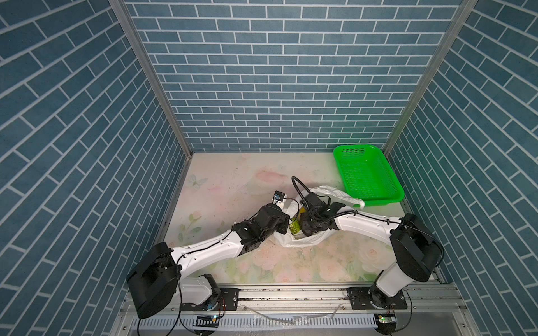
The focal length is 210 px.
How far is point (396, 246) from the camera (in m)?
0.465
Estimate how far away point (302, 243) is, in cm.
80.2
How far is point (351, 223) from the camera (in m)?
0.589
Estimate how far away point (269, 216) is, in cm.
60.2
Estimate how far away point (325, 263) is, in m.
0.841
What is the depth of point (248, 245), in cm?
58.6
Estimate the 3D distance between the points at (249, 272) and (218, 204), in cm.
35.9
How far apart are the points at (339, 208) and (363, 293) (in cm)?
37.5
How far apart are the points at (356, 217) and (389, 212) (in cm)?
52.5
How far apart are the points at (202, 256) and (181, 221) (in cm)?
55.2
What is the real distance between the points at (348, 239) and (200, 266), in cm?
64.0
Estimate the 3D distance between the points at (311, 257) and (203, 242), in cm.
50.4
